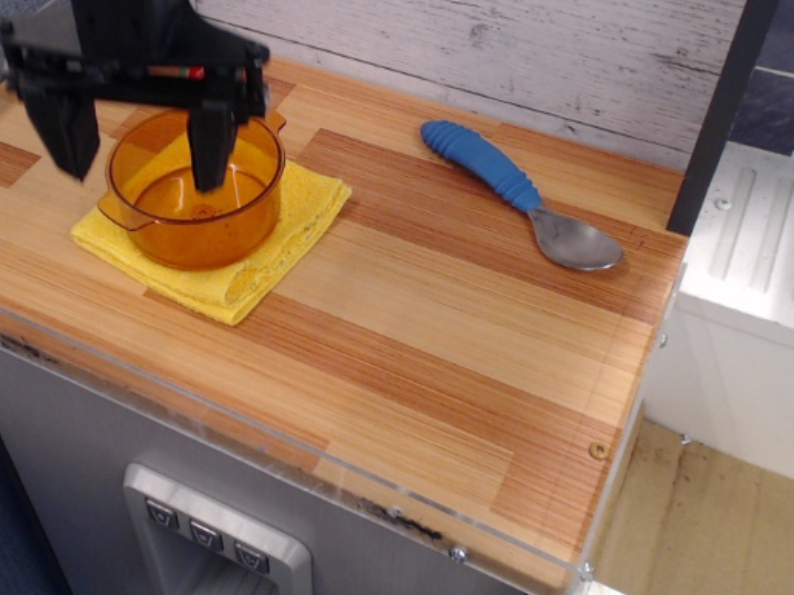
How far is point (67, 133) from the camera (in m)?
0.359
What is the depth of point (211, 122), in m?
0.341
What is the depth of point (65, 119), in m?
0.356
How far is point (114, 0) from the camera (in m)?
0.311
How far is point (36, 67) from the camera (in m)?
0.346
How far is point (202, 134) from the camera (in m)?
0.346
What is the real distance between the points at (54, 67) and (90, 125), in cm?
3.9
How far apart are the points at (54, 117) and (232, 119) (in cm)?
6.8
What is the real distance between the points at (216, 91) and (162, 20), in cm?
3.1
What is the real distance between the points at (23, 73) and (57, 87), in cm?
1.3
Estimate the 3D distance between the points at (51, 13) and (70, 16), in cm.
0.7
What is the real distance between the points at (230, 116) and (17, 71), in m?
0.084
